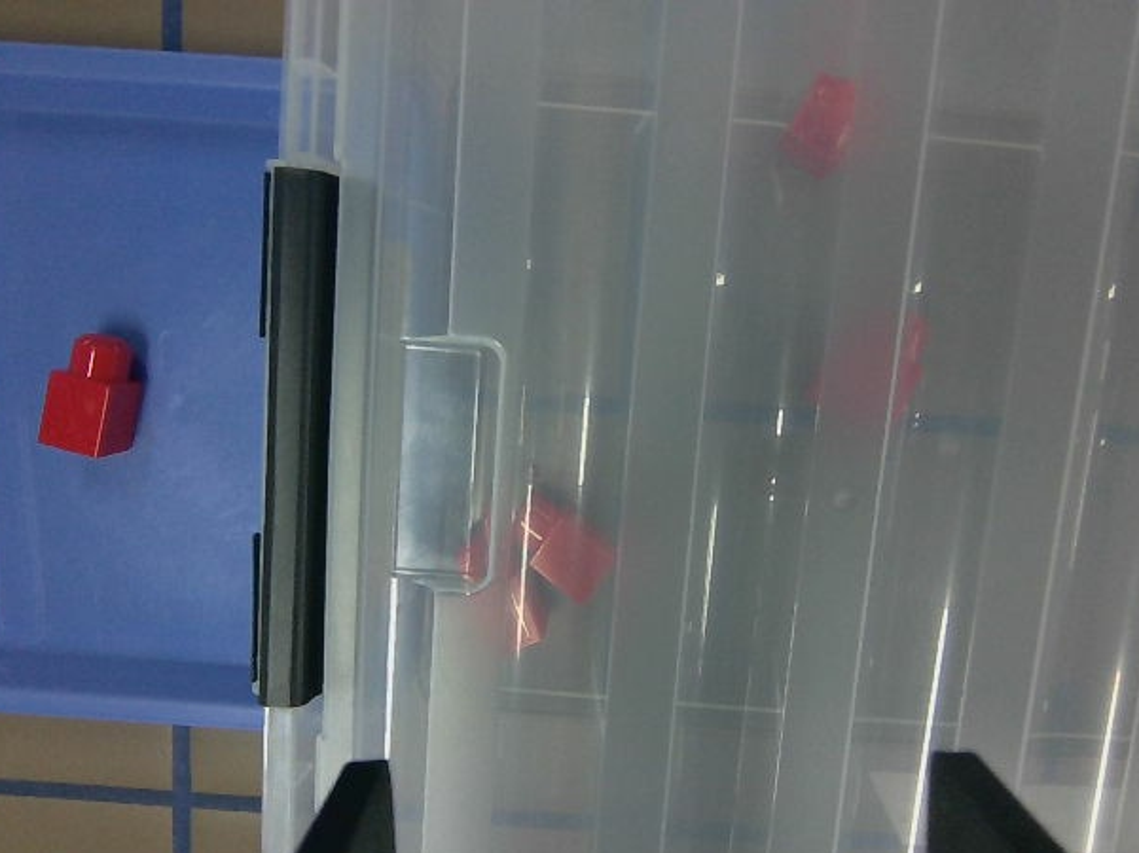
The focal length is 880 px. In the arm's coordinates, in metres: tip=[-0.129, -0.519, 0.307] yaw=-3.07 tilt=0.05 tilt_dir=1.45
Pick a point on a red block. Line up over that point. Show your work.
Red block: at (91, 406)
Going straight down, the gripper lands at: (616, 481)
Gap right in the picture: about -0.258 m
Gap up in the picture: about 0.044 m
Picture right, in the arm's axes = (cos(yaw), sin(yaw)) = (cos(-3.07), sin(-3.07)) = (-0.997, -0.072)
Picture up, in the arm's axes = (-sin(yaw), cos(yaw)) = (0.072, -0.997)
Move = gap right * picture right + gap up * picture up = -0.258 * (-0.997, -0.072) + 0.044 * (0.072, -0.997) = (0.260, -0.025) m
Goal = tip + move = (-0.129, -0.519) + (0.260, -0.025) = (0.131, -0.544) m
Distance to move = sqrt(0.260^2 + (-0.025)^2) = 0.261 m
Already lined up (within 0.02 m)? 0.261 >= 0.02, so no
